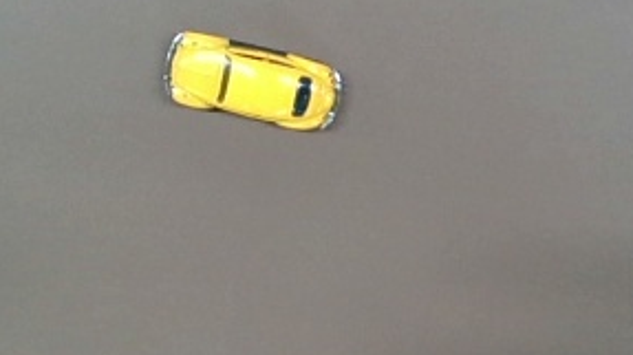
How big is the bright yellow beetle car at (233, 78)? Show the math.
Real span ≈ 11.2 cm
Edges: (165, 63), (337, 101)
Apparent span = √((337 - 165)² + (101 - 63)²) = 176 px
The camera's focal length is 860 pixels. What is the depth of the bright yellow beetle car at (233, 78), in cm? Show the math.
Distance from the camera = focal length · real span / apparent span = 860 · 11.2 / 176 = 54.7 cm
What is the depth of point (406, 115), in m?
0.571
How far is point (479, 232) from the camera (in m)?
0.587
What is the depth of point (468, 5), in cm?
55.7
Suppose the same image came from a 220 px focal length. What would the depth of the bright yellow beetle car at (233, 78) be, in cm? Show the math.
Distance from the camera = focal length · real span / apparent span = 220 · 11.2 / 176 = 14.0 cm
